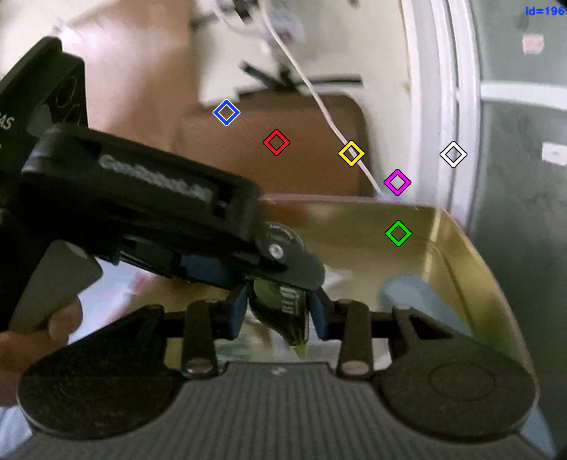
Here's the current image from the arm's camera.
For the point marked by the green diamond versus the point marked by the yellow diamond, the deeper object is the point marked by the yellow diamond.
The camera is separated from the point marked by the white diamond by 37 centimeters.
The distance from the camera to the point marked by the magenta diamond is 48 centimeters.
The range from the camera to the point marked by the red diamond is 44 centimeters.
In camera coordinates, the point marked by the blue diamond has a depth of 43 centimeters.
